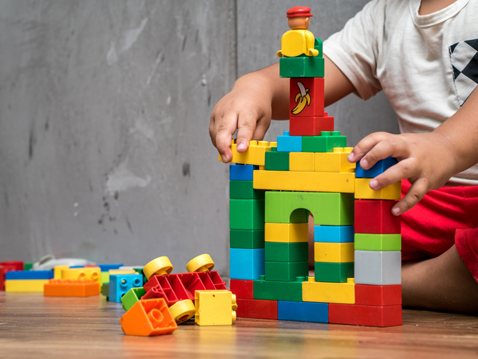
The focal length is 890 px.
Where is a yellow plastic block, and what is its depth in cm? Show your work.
Pixel: (304, 181)
Endpoints: (253, 179), (354, 183)
Span in pixels = √((354 − 253)² + (183 − 179)²) = 101 px
Actual span ≈ 9.2 cm
Depth = focal length × actual span / span in pixels = 890 × 9.2 / 101 = 81.1 cm
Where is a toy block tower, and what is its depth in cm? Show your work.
Pixel: (320, 195)
Endpoints: (288, 12), (328, 320)
Span in pixels = √((328 − 288)² + (320 − 12)²) = 311 px
Actual span ≈ 28.5 cm
Depth = focal length × actual span / span in pixels = 890 × 28.5 / 311 = 81.6 cm
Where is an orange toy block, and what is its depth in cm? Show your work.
Pixel: (71, 288)
Endpoints: (44, 288), (99, 288)
Span in pixels = 99 − 44 = 55 px
Actual span ≈ 6.7 cm
Depth = focal length × actual span / span in pixels = 890 × 6.7 / 55 = 108.4 cm
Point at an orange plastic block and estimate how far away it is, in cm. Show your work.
Pixel: (148, 318)
Endpoints: (119, 321), (172, 316)
Span in pixels = √((172 − 119)² + (321 − 316)²) = 53 px
Actual span ≈ 4.6 cm
Depth = focal length × actual span / span in pixels = 890 × 4.6 / 53 = 77.2 cm
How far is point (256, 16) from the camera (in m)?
1.256
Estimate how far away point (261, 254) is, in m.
0.847
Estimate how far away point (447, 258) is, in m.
0.904
